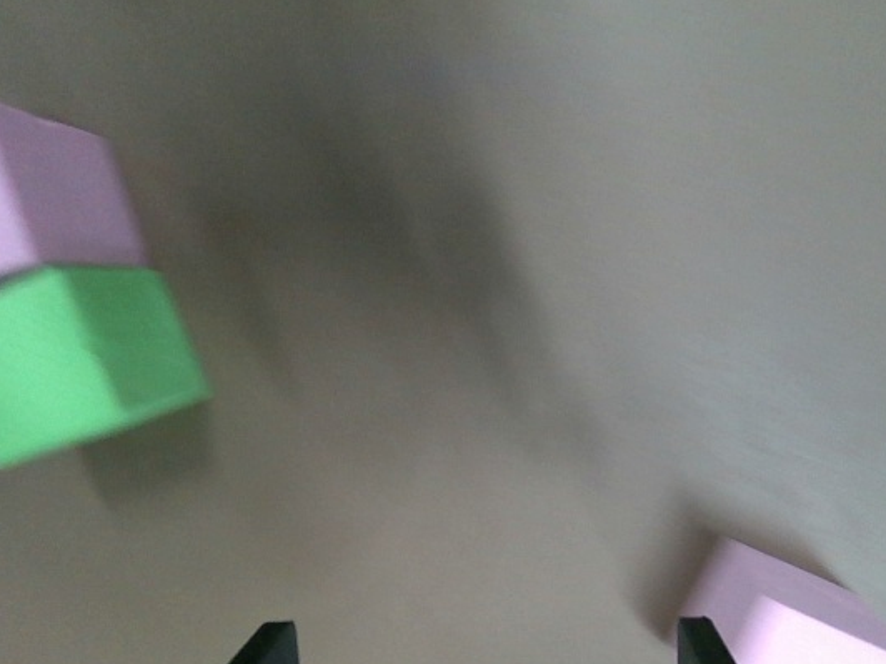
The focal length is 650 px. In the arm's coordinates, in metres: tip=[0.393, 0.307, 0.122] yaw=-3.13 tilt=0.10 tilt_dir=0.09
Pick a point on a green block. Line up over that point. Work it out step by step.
Green block: pixel (97, 360)
Spot straight below the gripper: (532, 488)
Gap right in the picture ≈ -0.164 m
Gap up in the picture ≈ 0.064 m
Picture right, in the arm's axes = (cos(yaw), sin(yaw)) = (cos(-3.13), sin(-3.13)) = (-1.000, -0.012)
Picture up, in the arm's axes = (-sin(yaw), cos(yaw)) = (0.012, -1.000)
Move = gap right × picture right + gap up × picture up = -0.164 × (-1.000, -0.012) + 0.064 × (0.012, -1.000) = (0.165, -0.062) m
Target = tip + move = (0.393, 0.307) + (0.165, -0.062) = (0.558, 0.245) m
Length of the move = √(0.165² + (-0.062)²) = 0.176 m
Already lined up (within 0.02 m)? 0.176 ≥ 0.02, so no
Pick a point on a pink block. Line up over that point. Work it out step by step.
Pink block: pixel (803, 638)
Spot straight below the gripper: (532, 488)
Gap right in the picture ≈ 0.102 m
Gap up in the picture ≈ -0.036 m
Picture right, in the arm's axes = (cos(yaw), sin(yaw)) = (cos(-3.13), sin(-3.13)) = (-1.000, -0.012)
Picture up, in the arm's axes = (-sin(yaw), cos(yaw)) = (0.012, -1.000)
Move = gap right × picture right + gap up × picture up = 0.102 × (-1.000, -0.012) + (-0.036) × (0.012, -1.000) = (-0.102, 0.035) m
Target = tip + move = (0.393, 0.307) + (-0.102, 0.035) = (0.291, 0.342) m
Length of the move = √((-0.102)² + 0.035²) = 0.108 m
Already lined up (within 0.02 m)? 0.108 ≥ 0.02, so no
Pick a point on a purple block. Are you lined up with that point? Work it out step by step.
Purple block: pixel (64, 210)
Spot straight below the gripper: (532, 488)
Gap right in the picture ≈ -0.181 m
Gap up in the picture ≈ 0.123 m
Picture right, in the arm's axes = (cos(yaw), sin(yaw)) = (cos(-3.13), sin(-3.13)) = (-1.000, -0.012)
Picture up, in the arm's axes = (-sin(yaw), cos(yaw)) = (0.012, -1.000)
Move = gap right × picture right + gap up × picture up = -0.181 × (-1.000, -0.012) + 0.123 × (0.012, -1.000) = (0.182, -0.121) m
Target = tip + move = (0.393, 0.307) + (0.182, -0.121) = (0.575, 0.186) m
Length of the move = √(0.182² + (-0.121)²) = 0.219 m
Lined up (within 0.02 m)? 0.219 ≥ 0.02, so no
